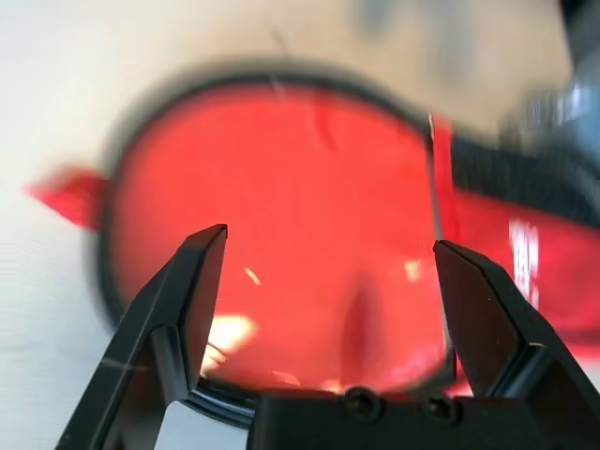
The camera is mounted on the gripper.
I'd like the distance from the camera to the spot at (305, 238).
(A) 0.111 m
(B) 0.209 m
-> B
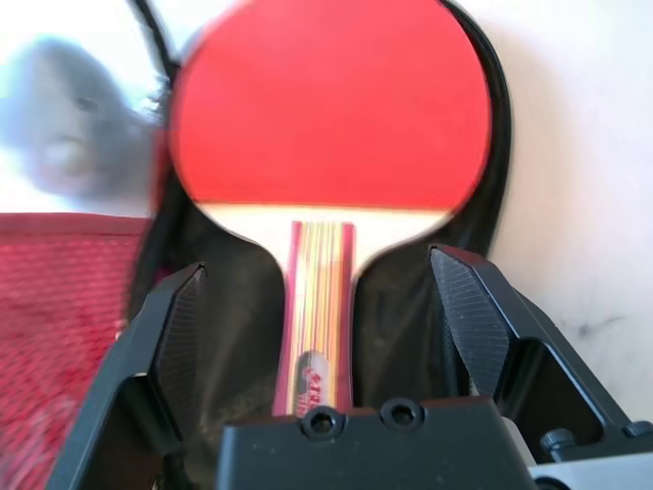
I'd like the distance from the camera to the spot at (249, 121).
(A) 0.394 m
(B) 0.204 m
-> B
